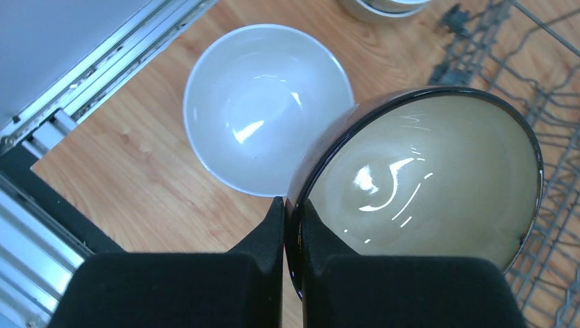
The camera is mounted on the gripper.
lens-to-point (466,111) distance (cm) = 14.0
point (179,70) camera distance (cm) = 31.8
range to point (137,132) (cm) = 31.3
point (535,99) distance from point (446,48) (cm) = 15.0
depth to point (535,99) (cm) = 40.0
